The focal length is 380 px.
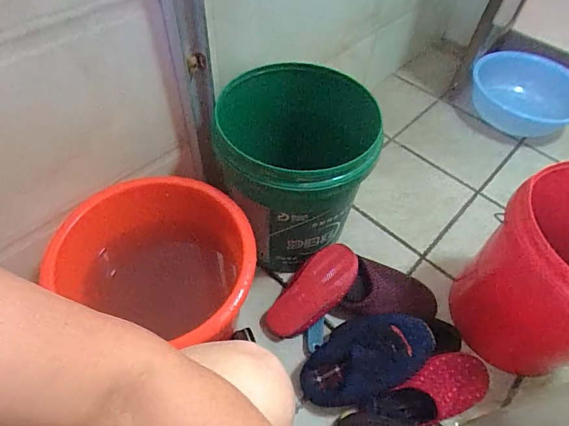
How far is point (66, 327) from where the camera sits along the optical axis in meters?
0.23

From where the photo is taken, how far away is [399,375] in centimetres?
71.6

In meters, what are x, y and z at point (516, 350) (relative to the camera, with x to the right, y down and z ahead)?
(0.474, 0.283, 0.780)

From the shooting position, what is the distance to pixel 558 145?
1201mm

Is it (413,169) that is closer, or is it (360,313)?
(360,313)

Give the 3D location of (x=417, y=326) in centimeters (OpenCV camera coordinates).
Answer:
(25.2, 21.4, 71.9)

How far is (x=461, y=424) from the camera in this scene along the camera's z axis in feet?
2.39

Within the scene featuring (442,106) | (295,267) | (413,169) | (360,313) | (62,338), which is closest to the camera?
(62,338)

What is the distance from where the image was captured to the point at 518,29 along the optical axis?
4.797 feet

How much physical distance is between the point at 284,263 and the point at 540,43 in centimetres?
135.1

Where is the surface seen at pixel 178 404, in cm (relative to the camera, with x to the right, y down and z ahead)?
(-7.0, 12.7, 25.3)

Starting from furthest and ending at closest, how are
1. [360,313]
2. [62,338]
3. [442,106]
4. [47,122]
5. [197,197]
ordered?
[442,106] → [360,313] → [197,197] → [47,122] → [62,338]

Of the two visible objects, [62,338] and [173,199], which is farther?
[173,199]

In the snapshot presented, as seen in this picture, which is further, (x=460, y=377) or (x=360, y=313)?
(x=360, y=313)

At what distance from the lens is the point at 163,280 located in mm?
859

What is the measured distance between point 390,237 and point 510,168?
479 mm

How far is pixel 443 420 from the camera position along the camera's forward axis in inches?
28.98

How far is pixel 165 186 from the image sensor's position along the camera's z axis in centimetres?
69.0

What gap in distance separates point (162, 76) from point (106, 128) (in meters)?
0.13

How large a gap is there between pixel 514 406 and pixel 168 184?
67.4cm

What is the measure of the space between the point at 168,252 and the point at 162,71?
0.36m

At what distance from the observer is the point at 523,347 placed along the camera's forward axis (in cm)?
76.0

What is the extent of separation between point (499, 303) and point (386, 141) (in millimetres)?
595
